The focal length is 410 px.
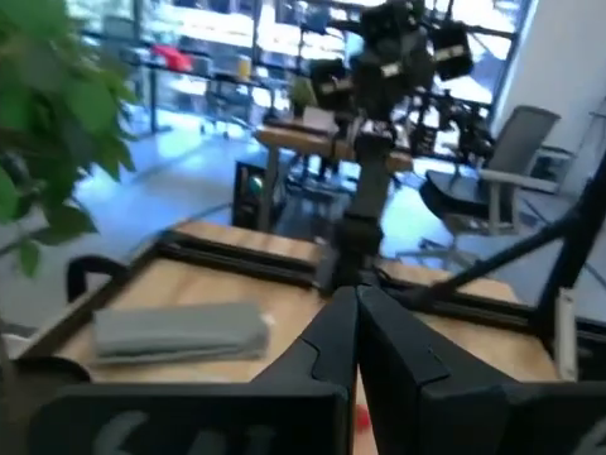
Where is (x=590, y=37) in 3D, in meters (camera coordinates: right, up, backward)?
(2.815, 1.862, -3.895)

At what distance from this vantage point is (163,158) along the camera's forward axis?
417.1 centimetres

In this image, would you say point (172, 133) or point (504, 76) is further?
point (172, 133)

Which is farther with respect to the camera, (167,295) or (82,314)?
(167,295)

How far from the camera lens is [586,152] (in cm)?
426.2

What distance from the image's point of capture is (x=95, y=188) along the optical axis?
3238 mm

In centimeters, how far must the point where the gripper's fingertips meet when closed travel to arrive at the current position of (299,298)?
63.6

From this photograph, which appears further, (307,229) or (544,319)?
(307,229)

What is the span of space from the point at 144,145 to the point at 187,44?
1.162 m

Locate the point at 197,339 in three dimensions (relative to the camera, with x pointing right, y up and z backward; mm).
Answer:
(-147, -157, -576)

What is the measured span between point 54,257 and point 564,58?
4.702 metres

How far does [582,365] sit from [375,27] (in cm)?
69.3

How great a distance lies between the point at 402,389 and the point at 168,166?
4185 millimetres

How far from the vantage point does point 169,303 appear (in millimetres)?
667

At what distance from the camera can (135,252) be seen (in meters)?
0.756

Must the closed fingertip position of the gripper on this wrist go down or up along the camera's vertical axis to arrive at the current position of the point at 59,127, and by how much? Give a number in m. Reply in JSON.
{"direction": "up", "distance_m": 0.080}

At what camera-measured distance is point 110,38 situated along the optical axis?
443.6 cm

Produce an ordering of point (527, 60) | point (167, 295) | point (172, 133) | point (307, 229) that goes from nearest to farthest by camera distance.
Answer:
point (167, 295), point (307, 229), point (527, 60), point (172, 133)

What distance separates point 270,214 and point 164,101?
308.6cm

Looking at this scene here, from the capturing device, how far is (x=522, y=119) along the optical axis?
2358 millimetres

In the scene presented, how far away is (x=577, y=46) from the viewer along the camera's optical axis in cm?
392.8

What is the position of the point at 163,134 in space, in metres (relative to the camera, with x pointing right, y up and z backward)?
(-1.675, 1.115, -4.974)

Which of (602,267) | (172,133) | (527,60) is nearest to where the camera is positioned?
(602,267)

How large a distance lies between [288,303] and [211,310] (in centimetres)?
13.7

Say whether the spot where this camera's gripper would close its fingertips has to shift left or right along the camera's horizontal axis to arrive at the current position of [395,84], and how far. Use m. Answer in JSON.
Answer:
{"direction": "right", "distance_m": 0.097}

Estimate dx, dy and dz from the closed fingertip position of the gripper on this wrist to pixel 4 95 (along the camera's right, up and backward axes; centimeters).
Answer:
(-17.6, 9.2, -11.7)

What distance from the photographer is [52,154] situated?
253 millimetres
